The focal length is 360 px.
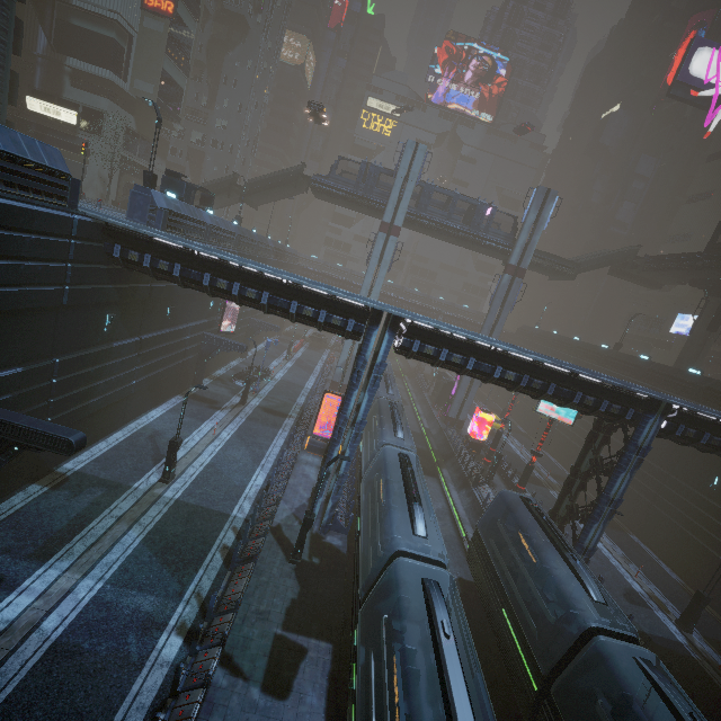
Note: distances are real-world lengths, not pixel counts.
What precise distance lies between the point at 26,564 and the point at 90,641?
408 centimetres

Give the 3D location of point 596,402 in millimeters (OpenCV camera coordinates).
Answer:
(11150, 1996, 17031)

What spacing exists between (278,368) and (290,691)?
33586 millimetres

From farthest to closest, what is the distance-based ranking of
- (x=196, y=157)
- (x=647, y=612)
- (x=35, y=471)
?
(x=196, y=157) > (x=647, y=612) > (x=35, y=471)

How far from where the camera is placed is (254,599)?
14.2 meters

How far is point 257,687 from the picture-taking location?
11.4m

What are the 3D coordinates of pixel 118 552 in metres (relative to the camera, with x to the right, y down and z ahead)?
(-9.60, 7.63, 14.32)

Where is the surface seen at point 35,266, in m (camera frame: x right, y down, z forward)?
(-11.66, -3.37, 12.93)

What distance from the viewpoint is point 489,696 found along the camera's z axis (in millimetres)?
14562

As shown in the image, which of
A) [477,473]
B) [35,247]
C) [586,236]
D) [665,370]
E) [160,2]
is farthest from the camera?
[586,236]

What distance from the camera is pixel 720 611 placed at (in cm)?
2309

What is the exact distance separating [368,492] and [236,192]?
117 ft

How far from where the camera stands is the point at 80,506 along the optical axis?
52.0ft

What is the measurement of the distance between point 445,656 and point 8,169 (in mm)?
19160

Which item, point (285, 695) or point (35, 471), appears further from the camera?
point (35, 471)

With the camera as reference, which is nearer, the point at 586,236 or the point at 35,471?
the point at 35,471

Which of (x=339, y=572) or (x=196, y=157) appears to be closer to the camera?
(x=339, y=572)

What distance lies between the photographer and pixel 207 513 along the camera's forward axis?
17750 millimetres

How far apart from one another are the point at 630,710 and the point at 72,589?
18038mm

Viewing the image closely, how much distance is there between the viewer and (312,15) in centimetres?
7569

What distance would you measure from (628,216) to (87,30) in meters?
81.2

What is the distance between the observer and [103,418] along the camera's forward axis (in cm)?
2009

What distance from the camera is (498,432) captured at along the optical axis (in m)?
33.1
